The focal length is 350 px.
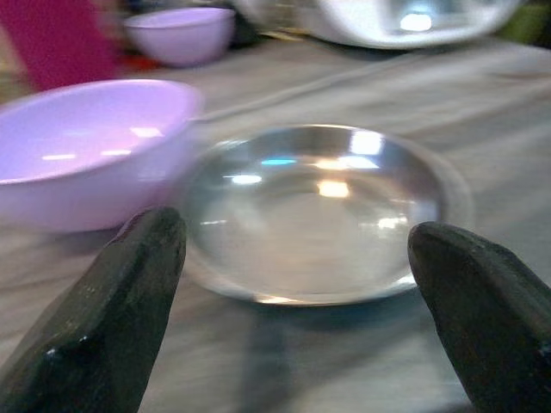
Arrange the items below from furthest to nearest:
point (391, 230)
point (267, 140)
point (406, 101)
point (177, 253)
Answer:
point (406, 101) → point (267, 140) → point (391, 230) → point (177, 253)

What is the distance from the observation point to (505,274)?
69 millimetres

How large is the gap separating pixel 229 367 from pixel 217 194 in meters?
0.104

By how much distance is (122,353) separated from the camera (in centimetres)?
6.3

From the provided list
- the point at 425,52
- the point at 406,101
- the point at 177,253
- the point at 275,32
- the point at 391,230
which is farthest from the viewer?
the point at 275,32

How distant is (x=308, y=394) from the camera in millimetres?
138

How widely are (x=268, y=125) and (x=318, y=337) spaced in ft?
0.752

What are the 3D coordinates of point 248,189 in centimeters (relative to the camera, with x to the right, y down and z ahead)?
(-2.0, -1.2, 23.0)

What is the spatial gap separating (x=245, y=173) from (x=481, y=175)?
158 mm

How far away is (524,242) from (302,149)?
0.140m

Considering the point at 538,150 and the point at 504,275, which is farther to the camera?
the point at 538,150

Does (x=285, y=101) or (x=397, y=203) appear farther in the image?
(x=285, y=101)

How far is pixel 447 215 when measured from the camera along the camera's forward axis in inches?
8.15

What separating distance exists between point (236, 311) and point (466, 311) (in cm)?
11.4

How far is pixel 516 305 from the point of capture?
0.205ft

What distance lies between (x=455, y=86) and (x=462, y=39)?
151 mm

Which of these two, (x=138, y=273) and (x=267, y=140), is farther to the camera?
(x=267, y=140)

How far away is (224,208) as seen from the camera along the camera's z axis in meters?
0.216

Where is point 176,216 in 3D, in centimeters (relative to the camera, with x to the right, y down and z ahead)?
(-2.8, 0.2, 9.5)

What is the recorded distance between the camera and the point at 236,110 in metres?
0.373

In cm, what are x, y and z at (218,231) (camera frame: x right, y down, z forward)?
(-3.5, 1.4, 20.2)

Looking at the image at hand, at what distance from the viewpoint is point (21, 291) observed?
198 millimetres

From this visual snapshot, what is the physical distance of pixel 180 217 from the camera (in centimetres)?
9.8
